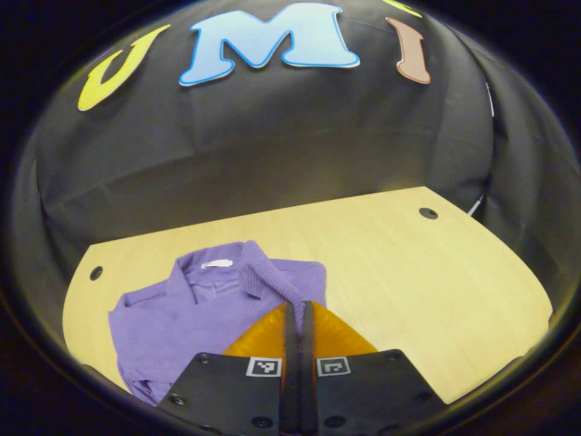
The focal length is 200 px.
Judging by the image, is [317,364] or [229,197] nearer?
[317,364]

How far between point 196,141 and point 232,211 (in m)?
0.21

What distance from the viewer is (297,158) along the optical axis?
1.386ft

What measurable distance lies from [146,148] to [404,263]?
58.6 centimetres

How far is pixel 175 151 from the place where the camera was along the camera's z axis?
344 mm

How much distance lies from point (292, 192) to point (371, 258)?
0.862 feet

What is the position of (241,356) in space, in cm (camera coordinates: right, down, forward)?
(-2.5, 7.8, 7.1)

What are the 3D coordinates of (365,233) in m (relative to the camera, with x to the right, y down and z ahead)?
(0.144, 0.033, 0.353)

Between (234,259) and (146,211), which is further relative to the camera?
(146,211)

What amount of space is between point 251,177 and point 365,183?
0.30 metres

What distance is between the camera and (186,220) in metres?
0.44

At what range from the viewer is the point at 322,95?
341 millimetres

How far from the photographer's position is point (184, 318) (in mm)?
203

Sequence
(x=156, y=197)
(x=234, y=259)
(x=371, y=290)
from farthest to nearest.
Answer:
(x=156, y=197)
(x=234, y=259)
(x=371, y=290)

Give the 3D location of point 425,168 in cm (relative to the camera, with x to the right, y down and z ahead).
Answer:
(40.8, -17.4, 46.6)

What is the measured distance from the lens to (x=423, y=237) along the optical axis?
1.043 feet

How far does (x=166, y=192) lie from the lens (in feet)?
1.31

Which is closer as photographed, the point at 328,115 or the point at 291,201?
the point at 328,115

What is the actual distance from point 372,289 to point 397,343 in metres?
0.10

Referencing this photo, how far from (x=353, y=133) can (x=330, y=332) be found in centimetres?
45.3

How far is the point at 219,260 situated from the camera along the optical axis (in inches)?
11.88

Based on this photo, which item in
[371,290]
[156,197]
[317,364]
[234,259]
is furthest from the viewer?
[156,197]

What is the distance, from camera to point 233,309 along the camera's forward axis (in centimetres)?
21.6
